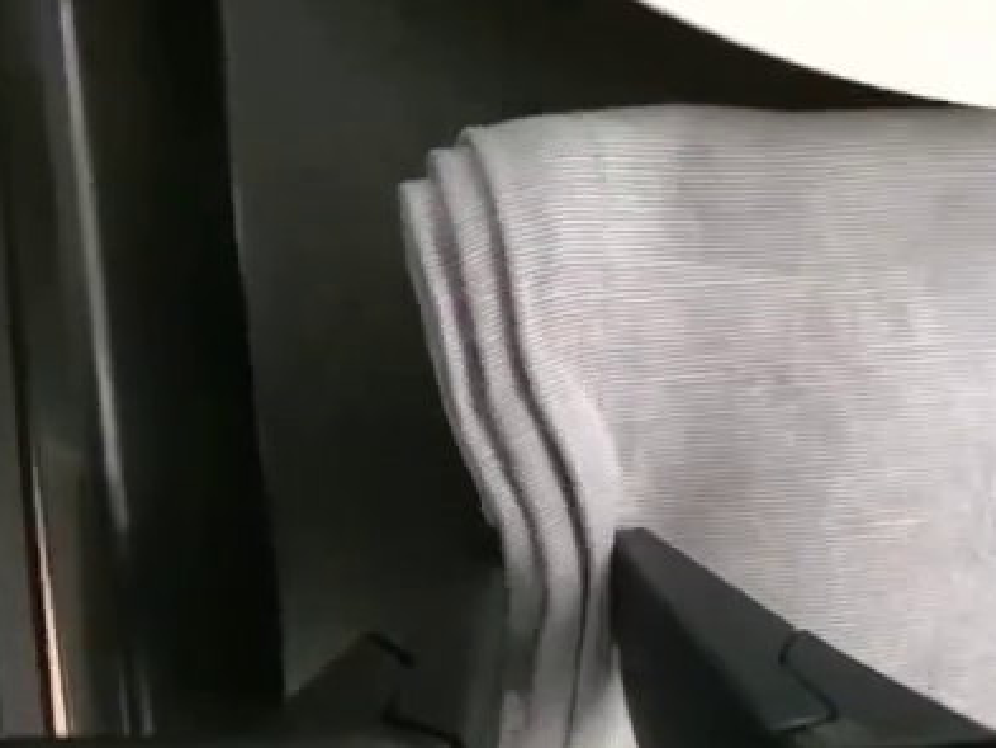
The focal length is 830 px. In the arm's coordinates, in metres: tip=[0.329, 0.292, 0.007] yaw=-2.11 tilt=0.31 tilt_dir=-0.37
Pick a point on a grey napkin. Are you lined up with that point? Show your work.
Grey napkin: pixel (908, 437)
Where the gripper would land: (578, 575)
Offset right in the image ~ 0.046 m
Offset up in the image ~ 0.018 m
Image right, in the arm's axes = (cos(yaw), sin(yaw)) = (cos(-2.11), sin(-2.11)) = (-0.513, -0.858)
Image up, in the arm's axes = (-sin(yaw), cos(yaw)) = (0.858, -0.513)
Move = offset right * image right + offset up * image up = 0.046 * (-0.513, -0.858) + 0.018 * (0.858, -0.513) = (-0.008, -0.049) m
New position = tip + move = (0.329, 0.292) + (-0.008, -0.049) = (0.321, 0.243) m
Length of the move = sqrt((-0.008)**2 + (-0.049)**2) = 0.050 m
Lined up (within 0.02 m)? 0.050 >= 0.02, so no
